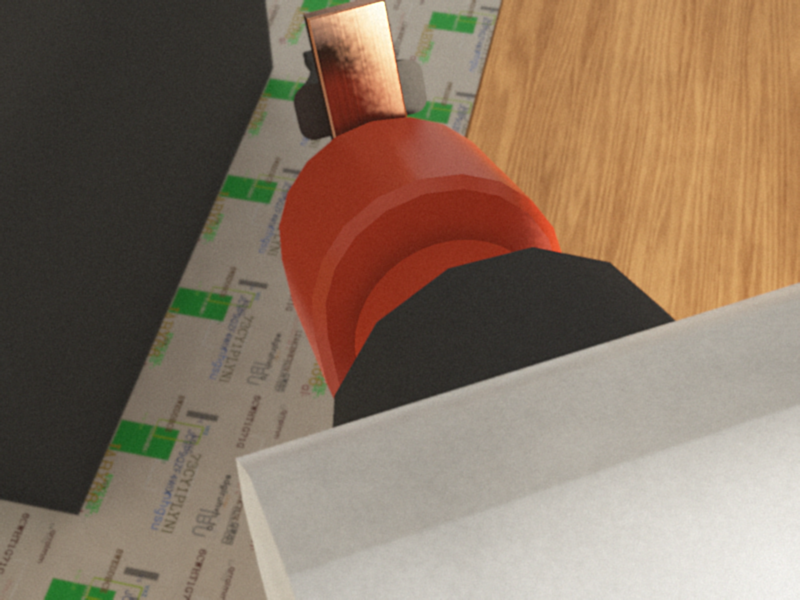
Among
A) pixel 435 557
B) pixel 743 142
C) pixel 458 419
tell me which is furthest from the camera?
pixel 743 142

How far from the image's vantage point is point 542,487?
5.41 inches

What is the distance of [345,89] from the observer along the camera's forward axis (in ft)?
0.945

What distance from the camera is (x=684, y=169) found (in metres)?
0.595

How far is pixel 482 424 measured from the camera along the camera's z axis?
151 mm

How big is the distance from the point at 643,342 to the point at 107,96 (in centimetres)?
101.2

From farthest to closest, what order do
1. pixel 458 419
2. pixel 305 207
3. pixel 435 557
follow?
pixel 305 207
pixel 458 419
pixel 435 557

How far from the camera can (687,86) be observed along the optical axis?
63.3cm

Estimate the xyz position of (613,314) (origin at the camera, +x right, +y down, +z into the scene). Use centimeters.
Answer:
(3.5, 0.2, 19.5)

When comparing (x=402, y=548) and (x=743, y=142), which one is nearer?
(x=402, y=548)

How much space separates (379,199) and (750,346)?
0.366 ft

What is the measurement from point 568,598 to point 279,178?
1414mm

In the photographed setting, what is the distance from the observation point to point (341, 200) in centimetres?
26.3

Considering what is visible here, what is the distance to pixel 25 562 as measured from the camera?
1188 mm

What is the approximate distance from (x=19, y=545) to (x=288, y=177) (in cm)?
56.9

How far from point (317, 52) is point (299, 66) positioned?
4.603 feet

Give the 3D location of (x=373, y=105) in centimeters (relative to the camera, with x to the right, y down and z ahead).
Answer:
(-0.6, -4.8, 29.2)

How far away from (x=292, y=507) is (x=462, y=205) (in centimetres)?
12.6

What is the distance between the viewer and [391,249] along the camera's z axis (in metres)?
0.256

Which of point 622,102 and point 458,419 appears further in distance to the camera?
point 622,102

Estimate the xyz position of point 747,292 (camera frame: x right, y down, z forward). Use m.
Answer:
(0.159, -0.003, 0.545)

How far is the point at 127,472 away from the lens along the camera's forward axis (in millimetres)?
1252

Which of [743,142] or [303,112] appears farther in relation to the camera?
[743,142]
